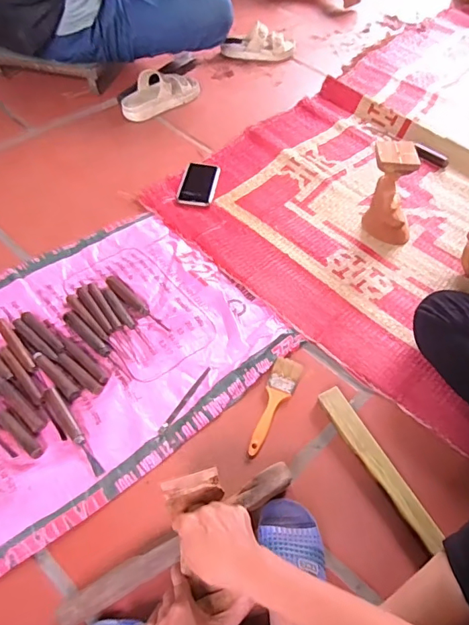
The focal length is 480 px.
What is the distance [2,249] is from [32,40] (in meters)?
0.559

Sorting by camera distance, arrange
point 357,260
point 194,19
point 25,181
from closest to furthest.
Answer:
point 357,260
point 25,181
point 194,19

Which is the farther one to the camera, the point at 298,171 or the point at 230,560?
the point at 298,171

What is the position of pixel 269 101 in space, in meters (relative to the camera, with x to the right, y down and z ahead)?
(0.100, -0.575, 1.359)

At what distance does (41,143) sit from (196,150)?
0.361m

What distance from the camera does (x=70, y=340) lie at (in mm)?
852

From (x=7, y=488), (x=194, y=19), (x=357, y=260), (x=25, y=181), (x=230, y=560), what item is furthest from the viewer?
(x=194, y=19)

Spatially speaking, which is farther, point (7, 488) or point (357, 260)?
point (357, 260)

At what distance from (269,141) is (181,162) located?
0.230 metres

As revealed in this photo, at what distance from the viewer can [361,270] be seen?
3.142ft

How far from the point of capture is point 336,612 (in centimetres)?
39.1

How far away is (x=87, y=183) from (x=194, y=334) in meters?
0.498

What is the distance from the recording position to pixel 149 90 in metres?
1.314

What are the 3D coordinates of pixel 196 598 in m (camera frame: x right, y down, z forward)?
(-0.043, 0.325, 0.526)

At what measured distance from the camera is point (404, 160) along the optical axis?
0.892 metres

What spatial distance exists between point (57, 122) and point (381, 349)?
98.8cm

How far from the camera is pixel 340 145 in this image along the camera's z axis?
4.071 feet

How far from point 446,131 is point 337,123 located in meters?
0.301

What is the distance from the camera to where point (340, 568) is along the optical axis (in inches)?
23.93

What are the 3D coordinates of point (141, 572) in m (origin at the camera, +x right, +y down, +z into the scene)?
(-0.117, 0.328, 0.593)

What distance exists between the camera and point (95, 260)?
0.983 m

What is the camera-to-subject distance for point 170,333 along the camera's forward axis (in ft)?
2.812

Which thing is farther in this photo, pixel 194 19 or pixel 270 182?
pixel 194 19
